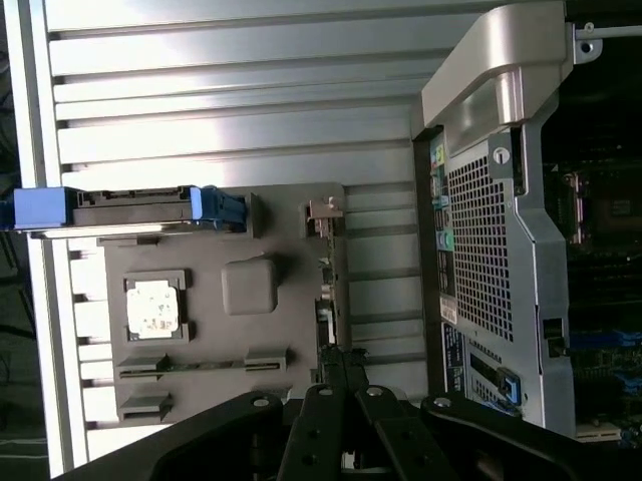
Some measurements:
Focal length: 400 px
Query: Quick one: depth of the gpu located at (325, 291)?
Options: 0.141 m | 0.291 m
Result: 0.291 m
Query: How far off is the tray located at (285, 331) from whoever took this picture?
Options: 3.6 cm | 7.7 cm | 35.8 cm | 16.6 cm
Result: 35.8 cm
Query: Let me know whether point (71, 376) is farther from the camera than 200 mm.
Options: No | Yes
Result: Yes
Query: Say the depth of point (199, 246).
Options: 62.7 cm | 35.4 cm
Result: 35.4 cm
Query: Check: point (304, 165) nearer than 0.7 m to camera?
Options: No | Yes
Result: Yes
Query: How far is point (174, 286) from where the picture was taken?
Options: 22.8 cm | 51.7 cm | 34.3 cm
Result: 34.3 cm
